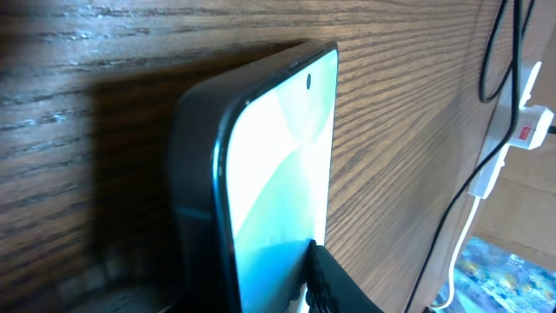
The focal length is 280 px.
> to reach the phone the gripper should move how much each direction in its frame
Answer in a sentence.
Go 0.005 metres to the left, 0.048 metres up and 0.021 metres back.
